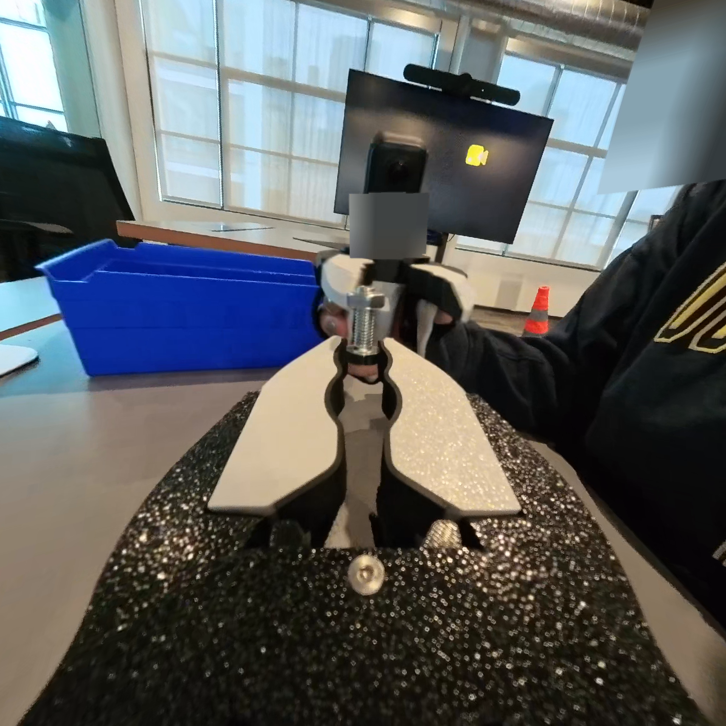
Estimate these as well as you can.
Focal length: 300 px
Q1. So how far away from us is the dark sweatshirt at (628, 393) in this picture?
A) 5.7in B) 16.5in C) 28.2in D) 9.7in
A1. D

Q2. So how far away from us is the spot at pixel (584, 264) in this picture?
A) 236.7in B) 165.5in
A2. B

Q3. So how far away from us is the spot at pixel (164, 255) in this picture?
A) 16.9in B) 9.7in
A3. A

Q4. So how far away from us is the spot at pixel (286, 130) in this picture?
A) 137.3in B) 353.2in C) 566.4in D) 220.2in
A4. A

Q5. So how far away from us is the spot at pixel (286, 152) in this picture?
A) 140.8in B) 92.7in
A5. A

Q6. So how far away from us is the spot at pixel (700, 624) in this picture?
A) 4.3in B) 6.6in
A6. B

